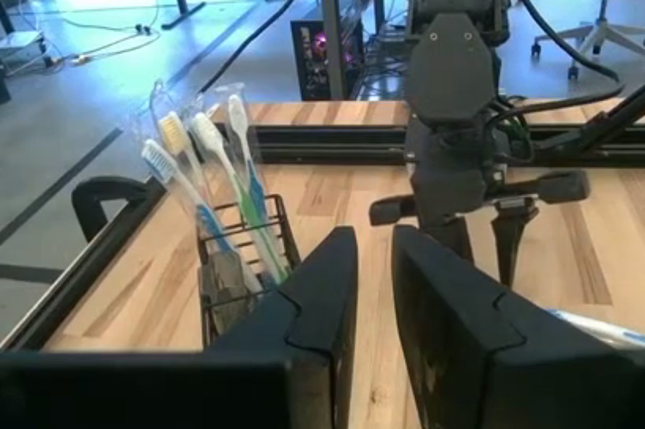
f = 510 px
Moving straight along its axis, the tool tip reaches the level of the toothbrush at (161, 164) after 0.240 m.
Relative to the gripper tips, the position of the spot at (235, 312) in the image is lower.
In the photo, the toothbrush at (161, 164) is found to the left of the gripper.
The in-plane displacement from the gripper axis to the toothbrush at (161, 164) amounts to 0.131 m to the left and 0.073 m down.
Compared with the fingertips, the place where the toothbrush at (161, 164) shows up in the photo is higher.
